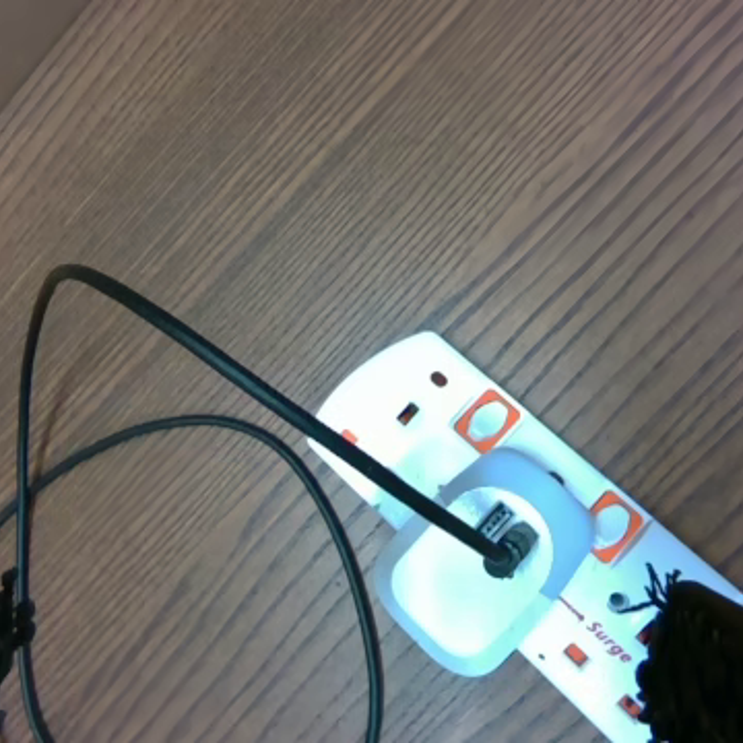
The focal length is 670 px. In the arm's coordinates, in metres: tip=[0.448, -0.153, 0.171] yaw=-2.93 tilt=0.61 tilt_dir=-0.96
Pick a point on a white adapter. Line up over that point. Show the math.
White adapter: pixel (459, 605)
Spot straight below the gripper: (438, 530)
Error right in the picture ≈ 0.006 m
Error up in the picture ≈ -0.023 m
Picture right, in the arm's axes = (cos(yaw), sin(yaw)) = (cos(-2.93), sin(-2.93)) = (-0.978, -0.210)
Picture up, in the arm's axes = (-sin(yaw), cos(yaw)) = (0.210, -0.978)
Move = error right · picture right + error up · picture up = 0.006 · (-0.978, -0.210) + (-0.023) · (0.210, -0.978) = (-0.011, 0.021) m
Goal = tip + move = (0.448, -0.153) + (-0.011, 0.021) = (0.437, -0.132) m
Length of the move = √((-0.011)² + 0.021²) = 0.024 m
Lined up before the move (within 0.02 m)? 0.024 ≥ 0.02, so no
